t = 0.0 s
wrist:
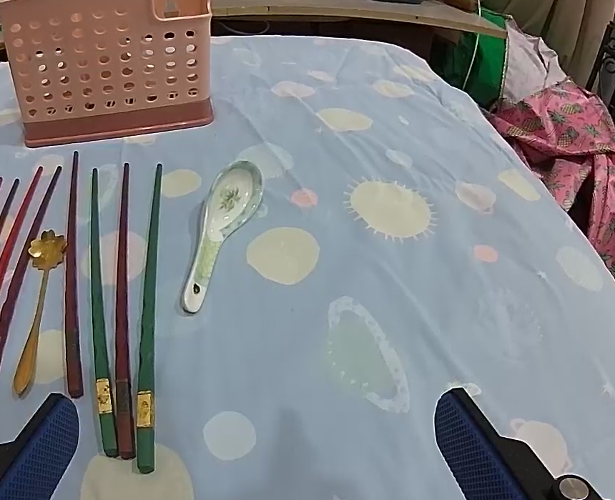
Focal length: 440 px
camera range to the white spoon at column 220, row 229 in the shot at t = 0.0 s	11.2 inches.
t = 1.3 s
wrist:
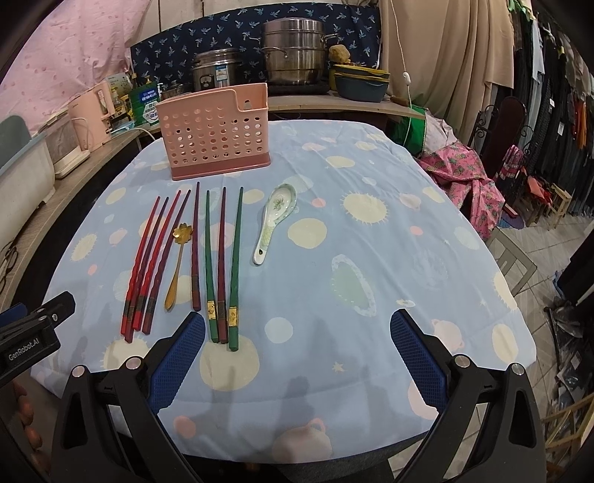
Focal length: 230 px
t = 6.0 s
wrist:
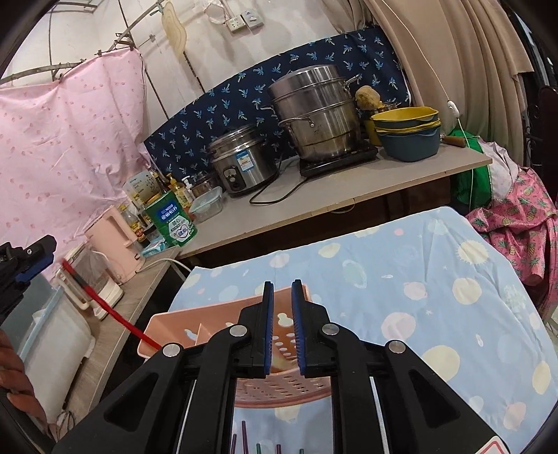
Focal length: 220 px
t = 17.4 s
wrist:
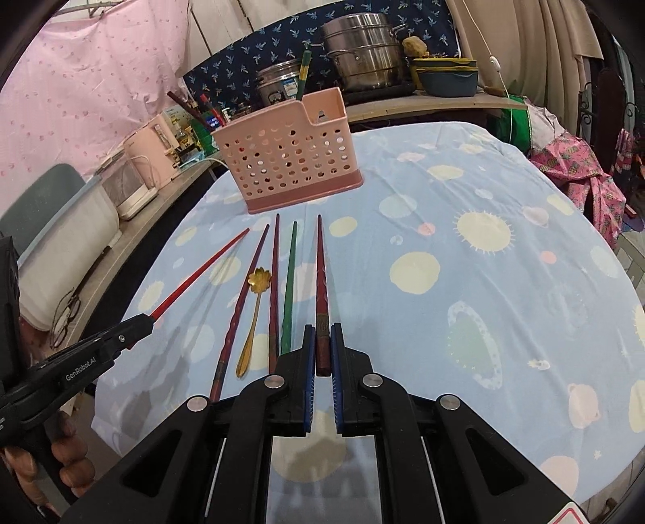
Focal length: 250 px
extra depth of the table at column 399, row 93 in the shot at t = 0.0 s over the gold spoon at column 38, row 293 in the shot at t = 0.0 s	9.9 inches.
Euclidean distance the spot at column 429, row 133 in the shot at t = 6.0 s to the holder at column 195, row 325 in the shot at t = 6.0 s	27.6 inches.
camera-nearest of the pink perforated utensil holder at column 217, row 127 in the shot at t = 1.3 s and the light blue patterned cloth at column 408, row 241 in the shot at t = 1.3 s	The light blue patterned cloth.
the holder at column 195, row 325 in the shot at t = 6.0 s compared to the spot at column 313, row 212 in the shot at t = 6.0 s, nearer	The holder at column 195, row 325 in the shot at t = 6.0 s.
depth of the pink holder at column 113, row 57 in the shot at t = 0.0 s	12.6 inches.
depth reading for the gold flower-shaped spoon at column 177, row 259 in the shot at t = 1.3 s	9.5 inches.
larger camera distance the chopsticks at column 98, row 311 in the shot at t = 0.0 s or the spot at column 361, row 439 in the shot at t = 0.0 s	The chopsticks at column 98, row 311 in the shot at t = 0.0 s.
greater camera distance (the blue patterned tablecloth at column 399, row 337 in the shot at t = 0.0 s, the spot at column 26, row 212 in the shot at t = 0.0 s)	The spot at column 26, row 212 in the shot at t = 0.0 s.
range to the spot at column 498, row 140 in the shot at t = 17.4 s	13.6 inches.
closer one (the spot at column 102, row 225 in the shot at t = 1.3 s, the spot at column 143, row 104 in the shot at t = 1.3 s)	The spot at column 102, row 225 in the shot at t = 1.3 s.
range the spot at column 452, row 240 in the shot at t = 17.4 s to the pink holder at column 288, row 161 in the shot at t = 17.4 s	9.1 inches.
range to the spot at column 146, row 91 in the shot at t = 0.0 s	13.9 inches.
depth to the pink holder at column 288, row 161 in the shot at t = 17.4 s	12.4 inches.
